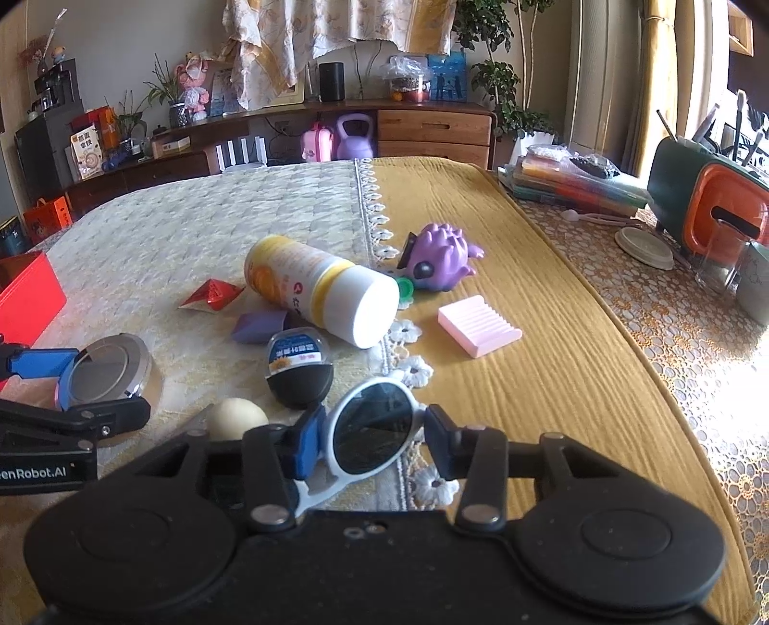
<question>Say someone nudges the red wrapper straight toward the middle of the picture. Would it slide right or left?
A: right B: left</question>
<answer>A</answer>
<question>If the red wrapper tows the bottle at pixel (351, 300) behind it, which way is the pair heading in the image, right or left?
A: right B: left</question>
<answer>B</answer>
